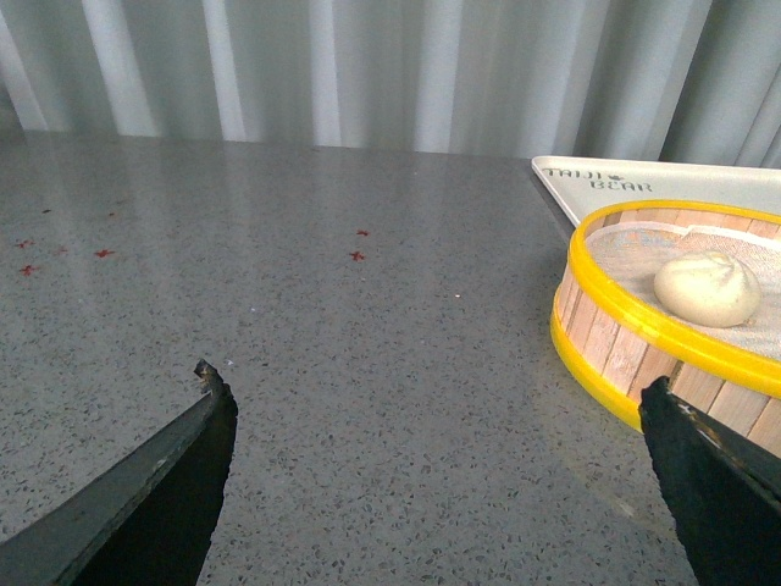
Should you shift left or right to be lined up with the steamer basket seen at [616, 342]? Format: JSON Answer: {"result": "right"}
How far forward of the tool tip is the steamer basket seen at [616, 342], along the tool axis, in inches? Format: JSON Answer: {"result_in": 5.3}
